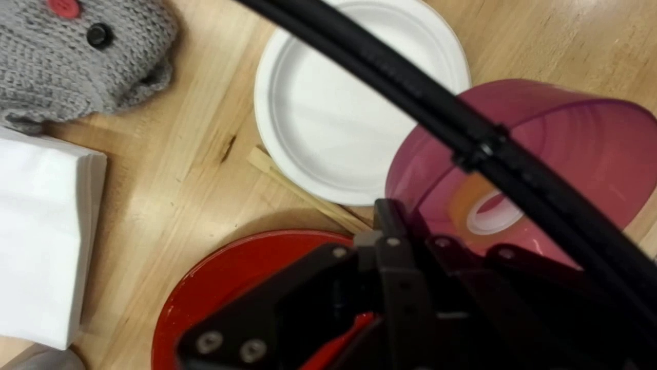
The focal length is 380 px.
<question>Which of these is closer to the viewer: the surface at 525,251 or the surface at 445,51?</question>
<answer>The surface at 525,251</answer>
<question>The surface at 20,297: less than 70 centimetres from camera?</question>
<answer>Yes</answer>
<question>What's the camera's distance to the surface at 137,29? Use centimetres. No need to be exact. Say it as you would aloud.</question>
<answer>Twenty-seven centimetres</answer>
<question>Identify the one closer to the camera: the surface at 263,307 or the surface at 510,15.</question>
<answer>The surface at 263,307</answer>
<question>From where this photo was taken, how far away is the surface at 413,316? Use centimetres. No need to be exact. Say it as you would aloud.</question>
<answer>Eight centimetres</answer>
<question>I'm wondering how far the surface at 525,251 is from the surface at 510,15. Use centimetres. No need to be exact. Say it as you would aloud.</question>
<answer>Twenty-three centimetres</answer>
